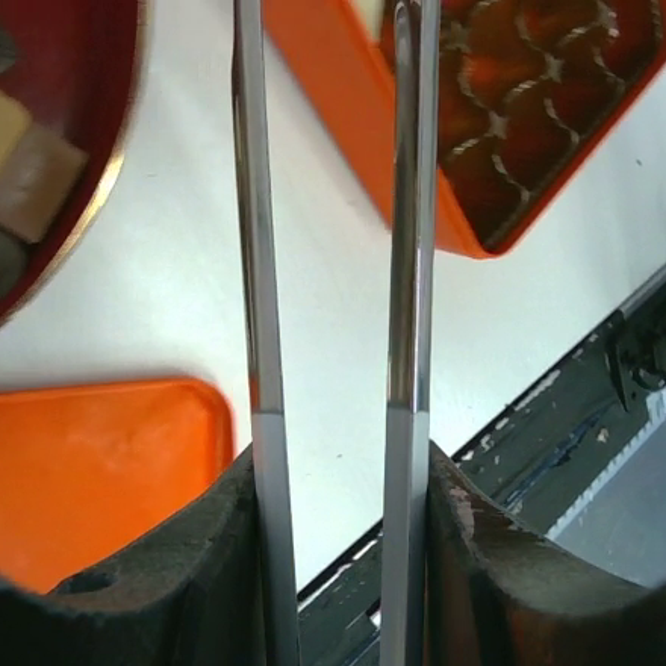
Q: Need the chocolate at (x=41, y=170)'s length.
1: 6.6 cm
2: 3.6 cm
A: 2
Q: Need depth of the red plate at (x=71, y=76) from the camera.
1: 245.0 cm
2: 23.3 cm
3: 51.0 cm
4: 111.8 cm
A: 2
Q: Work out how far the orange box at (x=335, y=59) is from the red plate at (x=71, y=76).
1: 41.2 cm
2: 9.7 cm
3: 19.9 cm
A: 2
